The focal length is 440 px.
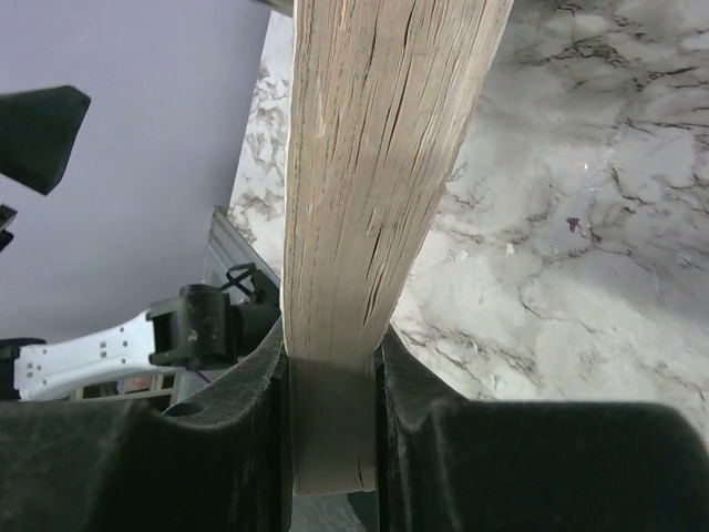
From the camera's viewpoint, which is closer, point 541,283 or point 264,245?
point 541,283

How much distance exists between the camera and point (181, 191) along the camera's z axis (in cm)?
68.2

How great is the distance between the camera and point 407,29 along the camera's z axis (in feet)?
0.250

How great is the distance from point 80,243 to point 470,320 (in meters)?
0.591

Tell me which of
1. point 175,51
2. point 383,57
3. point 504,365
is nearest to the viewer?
point 383,57

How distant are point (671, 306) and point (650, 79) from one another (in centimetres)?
12.4

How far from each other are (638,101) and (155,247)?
26.58 inches

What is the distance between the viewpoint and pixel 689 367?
21.9 centimetres

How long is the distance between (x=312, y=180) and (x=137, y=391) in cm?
252.2

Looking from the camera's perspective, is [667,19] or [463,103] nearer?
[463,103]

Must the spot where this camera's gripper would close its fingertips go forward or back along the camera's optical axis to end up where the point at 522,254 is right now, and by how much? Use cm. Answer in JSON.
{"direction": "forward", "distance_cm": 14.4}

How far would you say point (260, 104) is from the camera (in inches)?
24.04

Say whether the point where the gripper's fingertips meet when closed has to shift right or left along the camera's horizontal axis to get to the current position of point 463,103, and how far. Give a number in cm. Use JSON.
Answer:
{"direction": "right", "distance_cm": 2.6}

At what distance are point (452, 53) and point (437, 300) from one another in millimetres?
285

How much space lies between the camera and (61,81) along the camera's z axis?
53.7 centimetres

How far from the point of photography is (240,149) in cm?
70.1

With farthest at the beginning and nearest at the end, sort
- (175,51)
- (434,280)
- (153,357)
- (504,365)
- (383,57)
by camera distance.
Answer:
1. (175,51)
2. (153,357)
3. (434,280)
4. (504,365)
5. (383,57)

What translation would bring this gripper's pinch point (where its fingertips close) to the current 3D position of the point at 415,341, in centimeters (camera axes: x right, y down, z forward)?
(5.5, 4.2, 22.0)

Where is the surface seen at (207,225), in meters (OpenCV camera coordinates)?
(-0.255, -0.074, 0.735)

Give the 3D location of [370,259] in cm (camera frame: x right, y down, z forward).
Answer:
(0.3, -0.2, 9.5)

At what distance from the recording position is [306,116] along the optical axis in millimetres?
82

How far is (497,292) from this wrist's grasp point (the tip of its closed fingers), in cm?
19.0

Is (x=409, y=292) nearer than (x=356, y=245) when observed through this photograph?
No

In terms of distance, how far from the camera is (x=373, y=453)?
114 mm

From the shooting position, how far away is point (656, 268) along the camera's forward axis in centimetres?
23.1

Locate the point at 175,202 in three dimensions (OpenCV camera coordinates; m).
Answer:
(-0.290, -0.106, 0.687)

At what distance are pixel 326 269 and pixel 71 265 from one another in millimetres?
694
